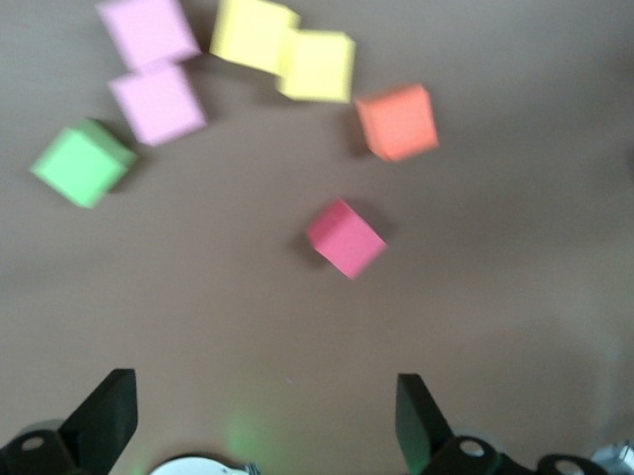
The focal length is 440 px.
Q: Does hugging the left side of the frame give less or more clearance from the light pink block @ (155, 97) than hugging the right side?
A: less
Q: Loading items starting from the right side of the image, is the yellow block @ (251, 24) loaded after or before the orange block @ (396, 118)?
A: after
Q: If the wrist camera were remounted upside down, on which side of the gripper would the green block @ (83, 161) show up in its photos, left or right?
A: right
Q: Which way, left or right, should the view swing so the shot moves off the light pink block @ (155, 97) and onto the yellow block @ (251, 24)?
A: right
